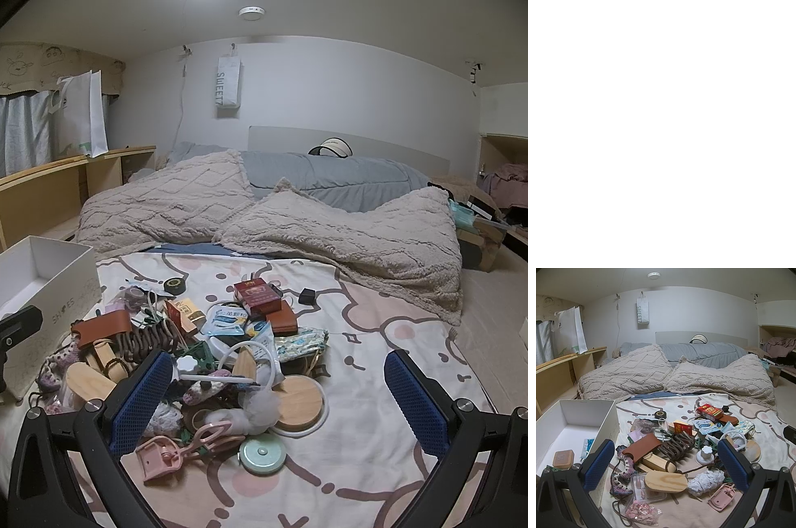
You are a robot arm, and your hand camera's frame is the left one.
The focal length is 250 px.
Input: What's the z-distance of the mint measuring tape near x=262, y=454 from the camera? Roughly is fine. Answer in a sentence.
Output: The depth at the mint measuring tape near x=262, y=454 is 8 inches.
Input: What's the z-distance of the pink clip near x=159, y=454 from the camera? Roughly is fine. Answer in a sentence.
Output: The depth at the pink clip near x=159, y=454 is 7 inches.
Input: What's the z-distance of the round wooden lid near x=300, y=399 from the camera? Roughly is fine. Answer in a sentence.
Output: The depth at the round wooden lid near x=300, y=399 is 10 inches.
Input: What's the z-distance of the printed sheet near x=392, y=332 from the camera? Roughly is fine. Answer in a sentence.
Output: The depth at the printed sheet near x=392, y=332 is 15 inches.
Input: What's the z-distance of pixel x=224, y=218 from the camera? Roughly is fine. Answer in a sentence.
Output: The depth at pixel x=224, y=218 is 32 inches.
Input: What's the z-distance of pixel x=322, y=203 from the camera? Roughly is fine. Answer in a sentence.
Output: The depth at pixel x=322, y=203 is 36 inches.
Input: Between the round wooden lid near x=300, y=399 and the pink clip near x=159, y=454, what's the distance? Roughly is fine. Answer in a sentence.
Output: Taking depth into account, the round wooden lid near x=300, y=399 and the pink clip near x=159, y=454 are 7 inches apart.
